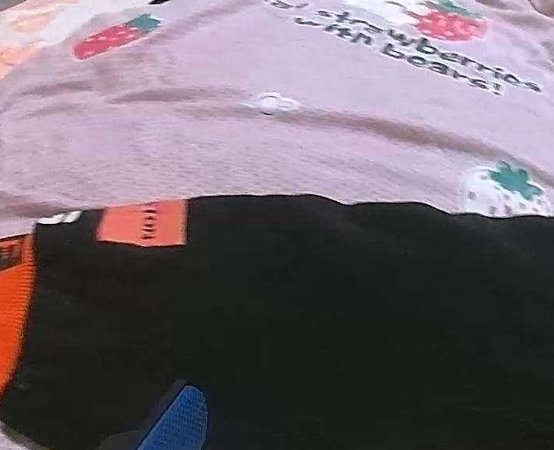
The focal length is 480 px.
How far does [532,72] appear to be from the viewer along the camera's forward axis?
0.38 metres

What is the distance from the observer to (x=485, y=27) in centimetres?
43.4

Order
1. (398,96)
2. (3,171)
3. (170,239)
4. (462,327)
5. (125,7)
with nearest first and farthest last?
1. (462,327)
2. (170,239)
3. (3,171)
4. (398,96)
5. (125,7)

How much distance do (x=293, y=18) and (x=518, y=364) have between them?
0.33 metres

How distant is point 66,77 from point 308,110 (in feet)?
0.56

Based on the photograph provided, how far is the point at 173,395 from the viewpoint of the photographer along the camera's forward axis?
0.11 metres

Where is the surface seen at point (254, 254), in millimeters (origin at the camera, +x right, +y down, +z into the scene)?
(-10, 13, 213)

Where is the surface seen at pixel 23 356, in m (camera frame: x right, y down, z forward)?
(-0.104, 0.049, 0.169)

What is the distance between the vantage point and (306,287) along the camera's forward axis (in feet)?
0.67

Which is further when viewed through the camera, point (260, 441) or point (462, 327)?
point (462, 327)

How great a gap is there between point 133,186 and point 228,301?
88 mm

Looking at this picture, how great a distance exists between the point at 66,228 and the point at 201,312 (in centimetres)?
8.1

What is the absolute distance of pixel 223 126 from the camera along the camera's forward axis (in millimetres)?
278

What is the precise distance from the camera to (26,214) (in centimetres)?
22.6

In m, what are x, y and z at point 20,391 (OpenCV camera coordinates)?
(-0.102, 0.059, 0.158)

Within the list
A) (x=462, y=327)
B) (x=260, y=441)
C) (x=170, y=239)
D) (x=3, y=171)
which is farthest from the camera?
(x=3, y=171)

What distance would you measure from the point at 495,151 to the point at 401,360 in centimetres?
17.5

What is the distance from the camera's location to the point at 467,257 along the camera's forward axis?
21.6cm

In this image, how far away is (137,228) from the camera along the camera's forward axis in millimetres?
221

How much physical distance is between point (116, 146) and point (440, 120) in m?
0.21

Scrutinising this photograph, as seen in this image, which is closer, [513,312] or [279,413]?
[279,413]

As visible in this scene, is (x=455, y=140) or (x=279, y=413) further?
(x=455, y=140)

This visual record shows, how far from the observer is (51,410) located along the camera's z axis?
15.7 cm
